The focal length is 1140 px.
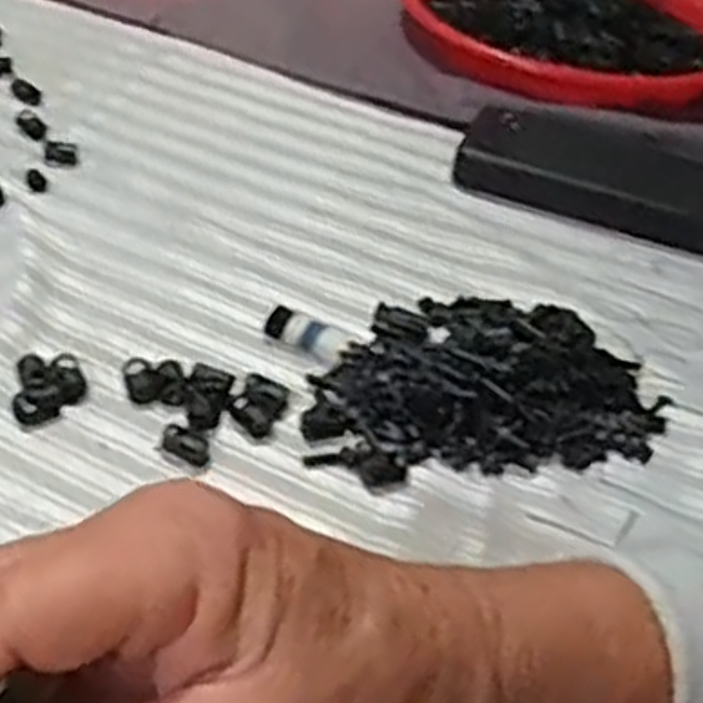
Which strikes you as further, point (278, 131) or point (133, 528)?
point (278, 131)

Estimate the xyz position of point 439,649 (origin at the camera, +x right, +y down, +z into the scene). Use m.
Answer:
(0.017, 0.060, 0.239)

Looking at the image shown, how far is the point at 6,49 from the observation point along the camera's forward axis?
688 millimetres

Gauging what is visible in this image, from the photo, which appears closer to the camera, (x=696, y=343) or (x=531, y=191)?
(x=696, y=343)

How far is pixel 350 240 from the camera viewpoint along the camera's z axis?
59.3cm

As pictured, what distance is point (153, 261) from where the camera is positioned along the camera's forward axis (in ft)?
1.83

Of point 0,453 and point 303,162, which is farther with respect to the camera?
point 303,162

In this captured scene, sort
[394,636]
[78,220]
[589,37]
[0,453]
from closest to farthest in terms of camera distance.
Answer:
[394,636], [0,453], [78,220], [589,37]

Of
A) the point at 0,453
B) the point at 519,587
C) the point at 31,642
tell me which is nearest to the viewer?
the point at 31,642

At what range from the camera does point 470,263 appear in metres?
0.59

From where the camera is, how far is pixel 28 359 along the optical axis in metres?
0.47

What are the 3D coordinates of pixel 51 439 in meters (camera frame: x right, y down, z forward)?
(-0.121, 0.036, 0.454)

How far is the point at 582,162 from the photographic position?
624 millimetres

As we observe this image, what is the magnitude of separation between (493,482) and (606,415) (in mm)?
64

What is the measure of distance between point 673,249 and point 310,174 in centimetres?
19.5

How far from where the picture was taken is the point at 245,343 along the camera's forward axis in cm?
51.8

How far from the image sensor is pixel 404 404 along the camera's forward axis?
48.7cm

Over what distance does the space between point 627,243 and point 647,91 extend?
0.411 ft

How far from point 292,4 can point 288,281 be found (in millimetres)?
300

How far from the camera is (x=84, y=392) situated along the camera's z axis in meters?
0.47

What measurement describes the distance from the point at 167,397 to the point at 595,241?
24.8 cm

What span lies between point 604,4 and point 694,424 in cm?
35.3

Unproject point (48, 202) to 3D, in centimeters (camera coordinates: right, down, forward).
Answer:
(-15.7, -7.7, 57.7)
